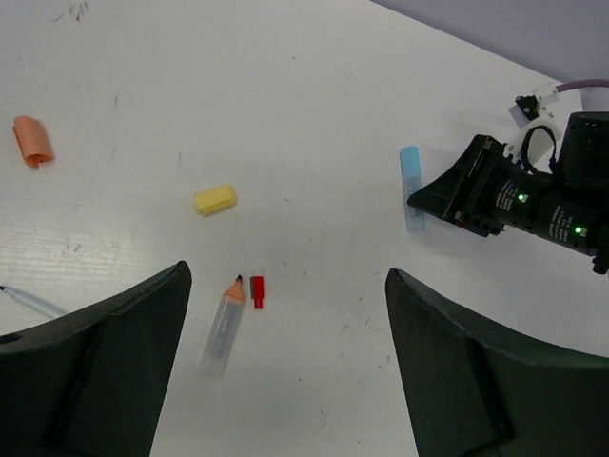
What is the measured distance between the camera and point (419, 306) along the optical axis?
10.8 cm

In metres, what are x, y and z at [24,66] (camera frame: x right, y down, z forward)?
(-0.273, -0.161, 0.360)

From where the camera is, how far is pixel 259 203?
425mm

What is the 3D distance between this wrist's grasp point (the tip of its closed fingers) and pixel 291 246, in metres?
0.280

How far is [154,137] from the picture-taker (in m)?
0.395

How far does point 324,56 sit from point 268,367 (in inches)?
15.81

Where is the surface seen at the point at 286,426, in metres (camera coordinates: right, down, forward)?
(-0.017, 0.204, 0.387)

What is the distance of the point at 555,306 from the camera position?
1.896ft

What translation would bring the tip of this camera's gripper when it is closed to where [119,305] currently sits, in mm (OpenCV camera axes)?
(-43, 2, -51)

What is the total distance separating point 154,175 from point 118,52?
5.60 inches

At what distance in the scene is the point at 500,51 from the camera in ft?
2.147

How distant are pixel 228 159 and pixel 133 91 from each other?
4.80 inches

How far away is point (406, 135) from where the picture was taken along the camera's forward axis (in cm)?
53.1

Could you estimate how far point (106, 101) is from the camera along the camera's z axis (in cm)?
38.3

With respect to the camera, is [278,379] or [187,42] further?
[187,42]

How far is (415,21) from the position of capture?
588 millimetres

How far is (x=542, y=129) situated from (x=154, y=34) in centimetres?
43.7

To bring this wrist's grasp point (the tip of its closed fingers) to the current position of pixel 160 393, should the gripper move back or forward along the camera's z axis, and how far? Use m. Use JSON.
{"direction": "back", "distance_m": 0.030}

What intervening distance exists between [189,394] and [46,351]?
0.328 m

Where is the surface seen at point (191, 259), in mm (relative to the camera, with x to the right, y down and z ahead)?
(-115, 29, 384)

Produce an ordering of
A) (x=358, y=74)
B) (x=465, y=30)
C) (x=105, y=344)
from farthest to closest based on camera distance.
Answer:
(x=465, y=30) → (x=358, y=74) → (x=105, y=344)

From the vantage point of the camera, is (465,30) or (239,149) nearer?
(239,149)

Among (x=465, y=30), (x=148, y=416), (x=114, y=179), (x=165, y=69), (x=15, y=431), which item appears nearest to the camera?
(x=15, y=431)

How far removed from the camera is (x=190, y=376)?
0.361 meters

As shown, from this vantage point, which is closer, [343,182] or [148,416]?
[148,416]

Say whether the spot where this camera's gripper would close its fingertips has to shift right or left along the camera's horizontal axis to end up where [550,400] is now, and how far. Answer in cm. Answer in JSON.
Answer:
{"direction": "right", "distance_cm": 4.0}

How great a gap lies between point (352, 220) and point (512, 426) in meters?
0.409
